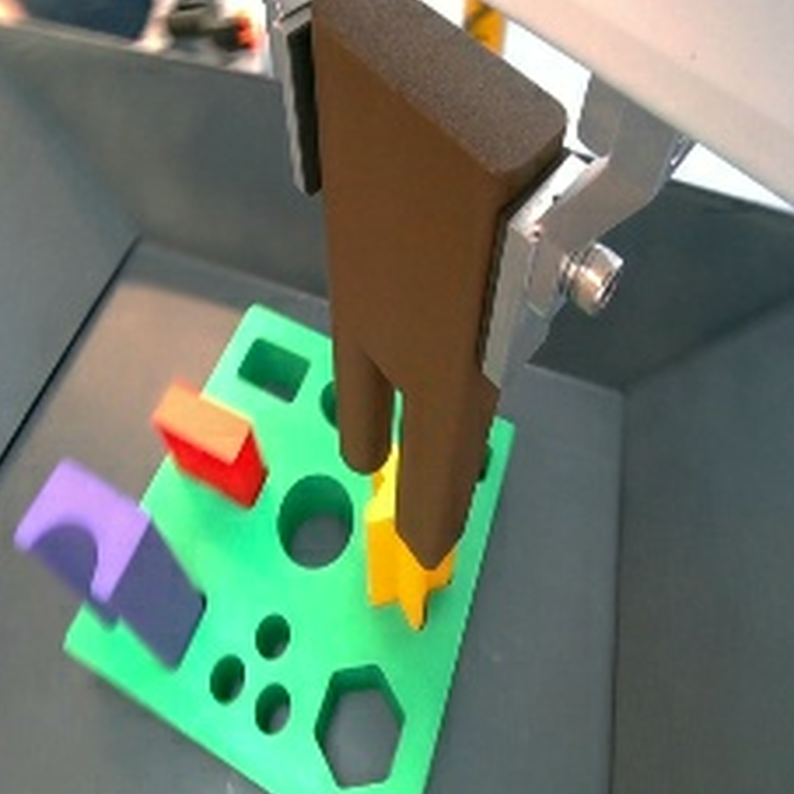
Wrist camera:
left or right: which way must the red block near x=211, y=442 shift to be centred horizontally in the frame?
right

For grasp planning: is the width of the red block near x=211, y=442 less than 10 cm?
yep

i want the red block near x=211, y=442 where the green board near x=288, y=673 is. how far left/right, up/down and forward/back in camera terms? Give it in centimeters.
right 5.1 / down 10.4 / back 1.4

